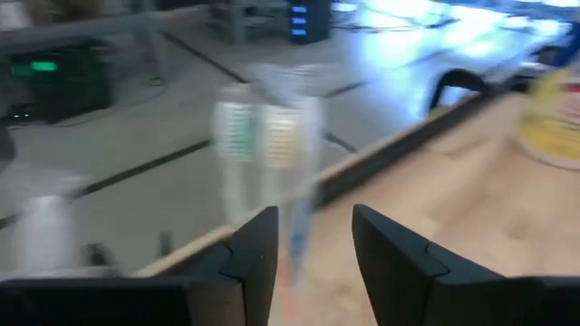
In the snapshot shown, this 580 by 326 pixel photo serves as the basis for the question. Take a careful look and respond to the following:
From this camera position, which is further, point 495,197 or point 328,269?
point 495,197

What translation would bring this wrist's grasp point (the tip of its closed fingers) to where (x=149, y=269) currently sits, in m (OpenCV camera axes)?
(-0.132, 0.070, 0.140)

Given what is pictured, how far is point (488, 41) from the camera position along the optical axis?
342.1 centimetres

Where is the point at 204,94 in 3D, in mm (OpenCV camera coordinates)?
(-778, -632, 2605)

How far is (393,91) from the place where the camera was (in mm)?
2584

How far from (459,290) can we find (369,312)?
8.28 inches

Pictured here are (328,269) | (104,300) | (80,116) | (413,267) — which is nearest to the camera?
(104,300)

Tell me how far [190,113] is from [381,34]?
2850mm

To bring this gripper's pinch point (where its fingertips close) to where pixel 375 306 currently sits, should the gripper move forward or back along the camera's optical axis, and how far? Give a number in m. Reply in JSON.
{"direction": "back", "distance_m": 0.024}

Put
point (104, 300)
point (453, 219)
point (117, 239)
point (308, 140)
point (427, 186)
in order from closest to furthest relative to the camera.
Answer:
point (104, 300)
point (308, 140)
point (453, 219)
point (427, 186)
point (117, 239)

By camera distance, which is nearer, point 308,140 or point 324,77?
point 308,140

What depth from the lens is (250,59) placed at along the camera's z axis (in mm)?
3253

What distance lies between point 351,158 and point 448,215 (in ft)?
0.420

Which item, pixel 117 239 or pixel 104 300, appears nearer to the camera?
pixel 104 300

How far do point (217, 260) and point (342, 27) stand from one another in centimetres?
455.2

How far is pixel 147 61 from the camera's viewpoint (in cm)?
322.4

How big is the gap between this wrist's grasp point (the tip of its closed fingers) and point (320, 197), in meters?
0.212

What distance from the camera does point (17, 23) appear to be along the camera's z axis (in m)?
2.170

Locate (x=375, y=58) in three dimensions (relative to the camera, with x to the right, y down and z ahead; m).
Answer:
(0.921, -1.181, 3.217)

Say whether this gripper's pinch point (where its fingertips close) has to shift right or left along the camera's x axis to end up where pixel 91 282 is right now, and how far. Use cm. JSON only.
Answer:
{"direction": "left", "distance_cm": 3.4}

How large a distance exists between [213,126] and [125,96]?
1050 mm

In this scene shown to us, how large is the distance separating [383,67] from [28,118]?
10.480ft

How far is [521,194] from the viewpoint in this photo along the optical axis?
33.7cm

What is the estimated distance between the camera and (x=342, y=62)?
3.105m

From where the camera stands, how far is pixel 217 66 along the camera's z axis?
3.127 metres

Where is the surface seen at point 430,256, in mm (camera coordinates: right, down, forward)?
(32, 21, 67)

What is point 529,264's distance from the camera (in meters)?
0.266
